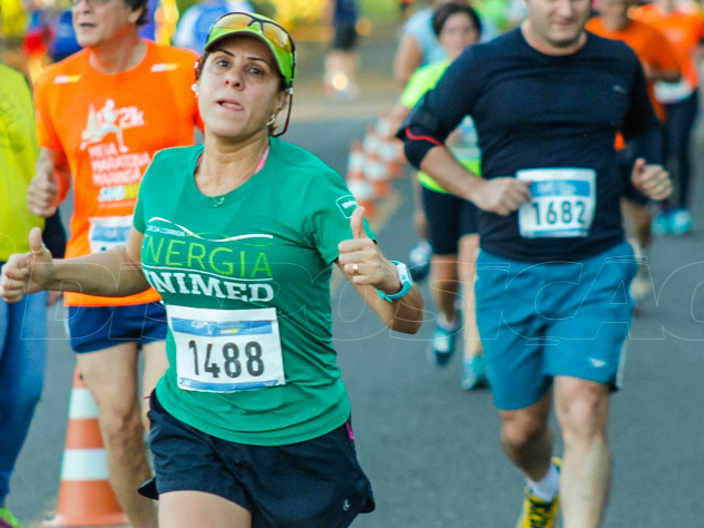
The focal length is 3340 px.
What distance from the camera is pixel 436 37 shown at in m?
18.7

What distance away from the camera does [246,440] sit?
7.70m

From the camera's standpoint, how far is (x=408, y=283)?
7.23m

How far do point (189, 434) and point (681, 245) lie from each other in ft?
58.9

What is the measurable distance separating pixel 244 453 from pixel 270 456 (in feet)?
0.20

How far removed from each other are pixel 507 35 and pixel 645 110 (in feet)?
2.18

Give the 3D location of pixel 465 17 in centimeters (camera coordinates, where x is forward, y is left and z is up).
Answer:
(1707, -58, 126)

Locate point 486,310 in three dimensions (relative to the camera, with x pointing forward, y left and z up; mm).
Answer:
(11023, -443, -153)

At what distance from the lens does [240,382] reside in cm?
770

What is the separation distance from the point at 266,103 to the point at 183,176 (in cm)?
33

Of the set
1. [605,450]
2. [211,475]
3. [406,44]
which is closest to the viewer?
[211,475]

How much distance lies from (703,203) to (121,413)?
20.5 m

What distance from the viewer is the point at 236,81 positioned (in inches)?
299

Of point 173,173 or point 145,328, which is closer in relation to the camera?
point 173,173

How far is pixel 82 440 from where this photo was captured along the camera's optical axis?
12.3 metres

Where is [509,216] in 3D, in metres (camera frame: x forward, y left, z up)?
(10.98, -0.52, 0.16)

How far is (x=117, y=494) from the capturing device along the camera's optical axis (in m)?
10.8

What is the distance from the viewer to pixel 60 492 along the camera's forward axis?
12.4m

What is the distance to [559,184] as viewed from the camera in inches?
423

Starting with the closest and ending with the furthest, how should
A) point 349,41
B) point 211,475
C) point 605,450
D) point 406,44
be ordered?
point 211,475 → point 605,450 → point 406,44 → point 349,41

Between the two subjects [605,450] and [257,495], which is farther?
[605,450]

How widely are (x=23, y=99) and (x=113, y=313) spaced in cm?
103

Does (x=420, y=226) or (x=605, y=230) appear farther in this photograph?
(x=420, y=226)
